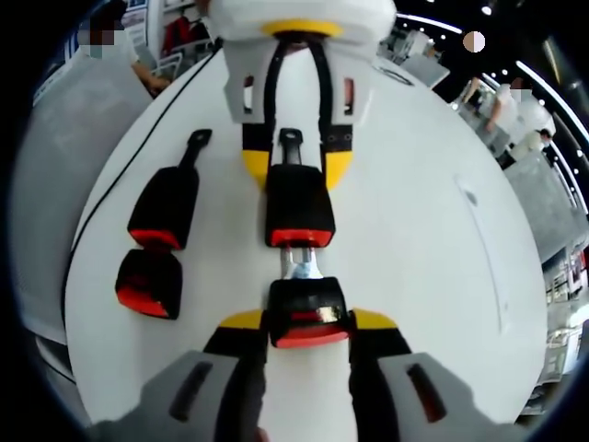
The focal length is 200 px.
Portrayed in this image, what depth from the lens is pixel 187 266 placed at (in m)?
0.136

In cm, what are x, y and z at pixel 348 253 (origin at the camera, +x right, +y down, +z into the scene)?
(4.2, 2.5, 16.7)

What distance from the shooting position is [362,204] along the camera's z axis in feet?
0.646

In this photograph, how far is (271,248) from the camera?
15.7 centimetres

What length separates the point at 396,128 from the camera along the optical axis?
0.309 metres

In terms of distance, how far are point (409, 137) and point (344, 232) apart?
0.276 meters

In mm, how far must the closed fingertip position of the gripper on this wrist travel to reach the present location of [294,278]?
28

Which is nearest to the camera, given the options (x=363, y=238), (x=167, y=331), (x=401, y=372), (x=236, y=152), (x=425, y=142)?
(x=401, y=372)

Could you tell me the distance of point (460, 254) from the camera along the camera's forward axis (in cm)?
19.6

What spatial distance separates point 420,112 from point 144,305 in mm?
673

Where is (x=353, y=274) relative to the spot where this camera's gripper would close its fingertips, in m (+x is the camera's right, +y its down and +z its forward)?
(0.042, -0.020, 0.034)

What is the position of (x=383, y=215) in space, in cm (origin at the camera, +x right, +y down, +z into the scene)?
(8.9, -1.1, 19.6)

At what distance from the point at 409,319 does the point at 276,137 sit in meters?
0.249

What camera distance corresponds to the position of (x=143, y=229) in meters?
0.110

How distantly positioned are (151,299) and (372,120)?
15.40 inches

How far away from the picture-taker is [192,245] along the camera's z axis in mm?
145

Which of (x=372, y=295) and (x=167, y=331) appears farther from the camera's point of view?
(x=372, y=295)

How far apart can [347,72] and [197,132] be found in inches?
7.65

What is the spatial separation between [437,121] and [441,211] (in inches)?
17.48

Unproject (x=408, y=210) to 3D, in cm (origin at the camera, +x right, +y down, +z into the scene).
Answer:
(12.9, -1.8, 20.8)

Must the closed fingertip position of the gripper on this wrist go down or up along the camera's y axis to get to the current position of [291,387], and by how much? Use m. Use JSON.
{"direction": "down", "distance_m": 0.057}

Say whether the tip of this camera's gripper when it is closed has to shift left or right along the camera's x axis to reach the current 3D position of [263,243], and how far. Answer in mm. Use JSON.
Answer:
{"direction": "left", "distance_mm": 34}

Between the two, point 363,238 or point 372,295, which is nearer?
point 372,295

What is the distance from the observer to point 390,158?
25.0 cm

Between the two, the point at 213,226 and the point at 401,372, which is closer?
the point at 401,372

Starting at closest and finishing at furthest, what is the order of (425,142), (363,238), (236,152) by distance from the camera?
(363,238), (236,152), (425,142)

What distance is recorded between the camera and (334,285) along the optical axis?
4.93 inches
